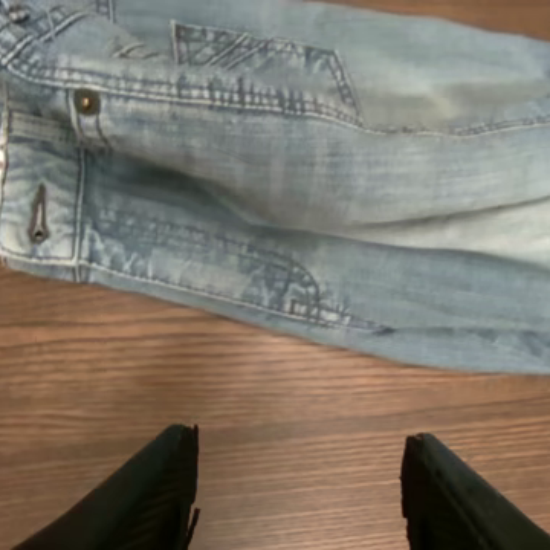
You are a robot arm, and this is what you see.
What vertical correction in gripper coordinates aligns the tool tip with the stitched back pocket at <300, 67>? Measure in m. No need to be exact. up 0.05m
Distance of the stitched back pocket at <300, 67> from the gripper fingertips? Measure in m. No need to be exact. 0.29m
